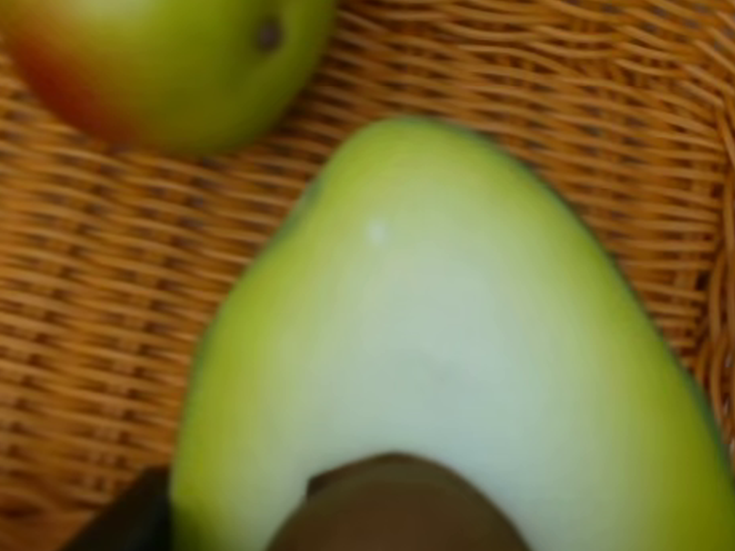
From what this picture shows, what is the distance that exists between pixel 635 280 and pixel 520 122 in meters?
0.05

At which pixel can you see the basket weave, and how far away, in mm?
(26, 315), 220 mm

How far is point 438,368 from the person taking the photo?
0.09 m

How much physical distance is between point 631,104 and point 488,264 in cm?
16.3

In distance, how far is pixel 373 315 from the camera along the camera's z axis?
0.305ft

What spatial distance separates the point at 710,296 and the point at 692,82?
0.05 m

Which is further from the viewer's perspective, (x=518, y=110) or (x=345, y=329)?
(x=518, y=110)

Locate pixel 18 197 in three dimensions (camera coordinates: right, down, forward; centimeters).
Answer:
(-8.0, -1.8, 22.6)

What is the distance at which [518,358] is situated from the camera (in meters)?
0.09

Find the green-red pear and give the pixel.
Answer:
(154, 2)

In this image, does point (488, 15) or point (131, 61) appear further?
point (488, 15)

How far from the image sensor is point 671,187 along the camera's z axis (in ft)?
0.77

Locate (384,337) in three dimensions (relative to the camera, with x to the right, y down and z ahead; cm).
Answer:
(0.2, 0.6, 9.3)

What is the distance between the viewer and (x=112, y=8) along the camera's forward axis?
16.5 cm

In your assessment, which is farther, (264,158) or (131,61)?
(264,158)

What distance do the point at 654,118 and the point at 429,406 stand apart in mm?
167

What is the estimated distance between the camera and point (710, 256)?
23.0 centimetres

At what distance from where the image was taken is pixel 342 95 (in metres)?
0.23

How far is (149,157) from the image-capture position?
22.8 cm
